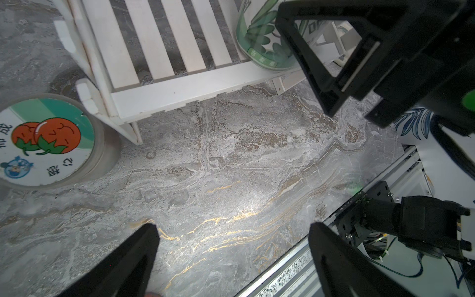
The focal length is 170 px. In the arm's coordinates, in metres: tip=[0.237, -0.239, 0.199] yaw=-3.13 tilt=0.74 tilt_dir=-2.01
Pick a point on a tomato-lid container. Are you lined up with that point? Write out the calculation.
Tomato-lid container: at (60, 149)
Going straight down, the gripper lands at: (191, 194)
Error right in the image ≈ -0.131 m
Error up in the image ≈ 0.054 m
Image right, in the arm's axes = (cos(yaw), sin(yaw)) = (cos(-3.13), sin(-3.13)) = (-1.000, -0.012)
Image up, in the arm's axes = (-sin(yaw), cos(yaw)) = (0.012, -1.000)
Move = error right × image right + error up × image up = -0.131 × (-1.000, -0.012) + 0.054 × (0.012, -1.000) = (0.132, -0.052) m
New position = tip + move = (0.237, -0.239) + (0.132, -0.052) = (0.369, -0.291) m
Distance to move = √(0.132² + (-0.052)²) = 0.142 m
Lined up (within 0.02 m)? 0.142 ≥ 0.02, so no
